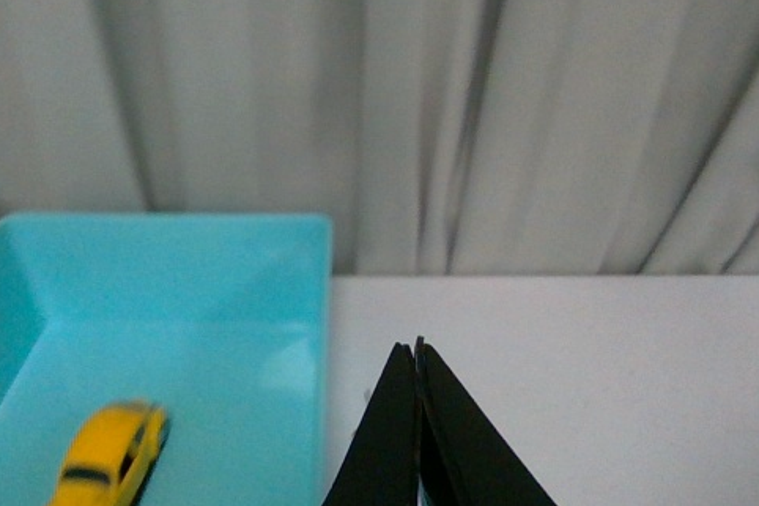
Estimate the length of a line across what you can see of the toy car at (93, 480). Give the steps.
Actual span: about 4.7 cm
Edges: (62, 465), (136, 501)
Apparent span = sqrt((136 - 62)^2 + (501 - 465)^2) = 82 px
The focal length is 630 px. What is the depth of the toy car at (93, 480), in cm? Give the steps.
Depth = focal length * actual span / apparent span = 630 * 4.7 / 82 = 36.1 cm
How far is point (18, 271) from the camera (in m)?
0.468
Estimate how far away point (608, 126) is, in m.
0.457
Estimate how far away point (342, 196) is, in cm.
51.9
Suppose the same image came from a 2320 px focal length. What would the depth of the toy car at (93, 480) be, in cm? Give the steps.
Depth = focal length * actual span / apparent span = 2320 * 4.7 / 82 = 133.0 cm
